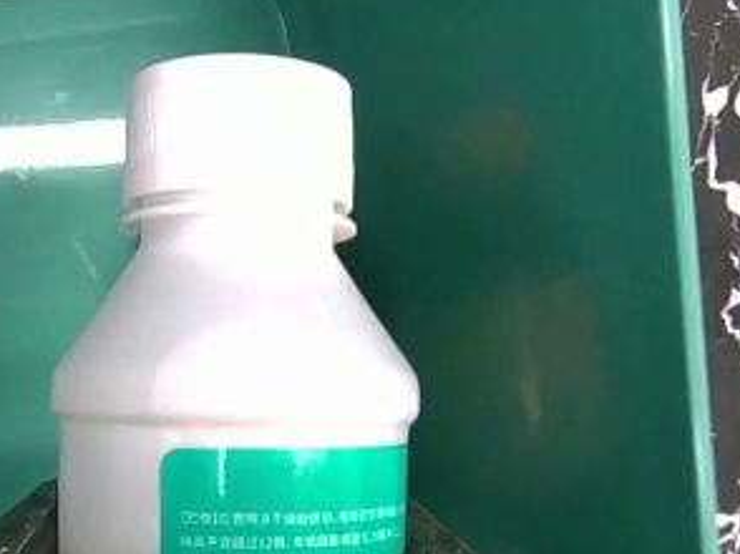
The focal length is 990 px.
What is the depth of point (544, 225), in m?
0.16
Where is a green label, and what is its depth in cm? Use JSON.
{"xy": [247, 514], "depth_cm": 10.5}
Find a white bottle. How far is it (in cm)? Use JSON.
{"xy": [237, 401], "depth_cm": 10.5}
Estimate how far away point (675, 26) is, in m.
0.13
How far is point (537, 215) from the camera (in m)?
0.16
